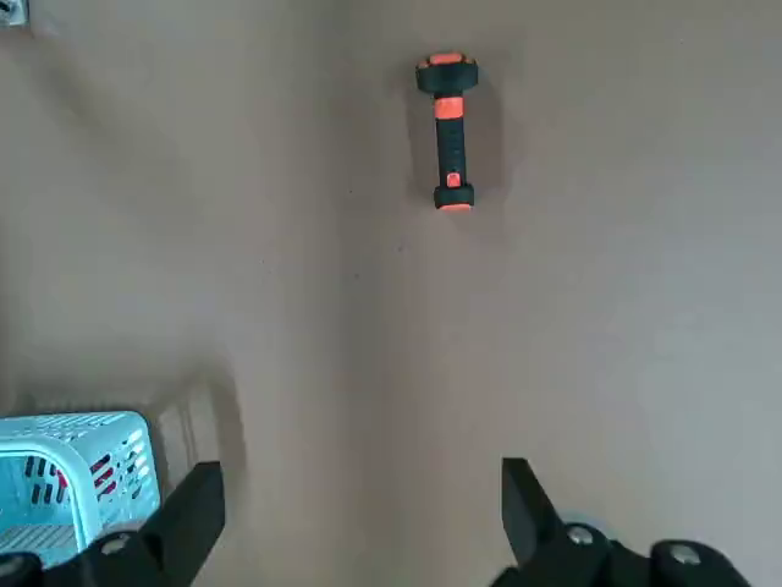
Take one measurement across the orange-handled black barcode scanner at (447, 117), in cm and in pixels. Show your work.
Actual size ≈ 16.8 cm
Edges: (447, 54), (447, 209)
Size in the image = 209 - 54 = 155 px
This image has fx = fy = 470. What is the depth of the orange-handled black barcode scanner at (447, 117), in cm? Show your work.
Distance = focal length × actual size / size in the image = 470 × 16.8 / 155 = 50.9 cm
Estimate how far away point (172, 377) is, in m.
0.707
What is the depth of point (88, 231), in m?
0.682
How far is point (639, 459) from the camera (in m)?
0.647
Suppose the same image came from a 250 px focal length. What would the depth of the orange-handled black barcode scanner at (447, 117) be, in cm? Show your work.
Distance = focal length × actual size / size in the image = 250 × 16.8 / 155 = 27.1 cm
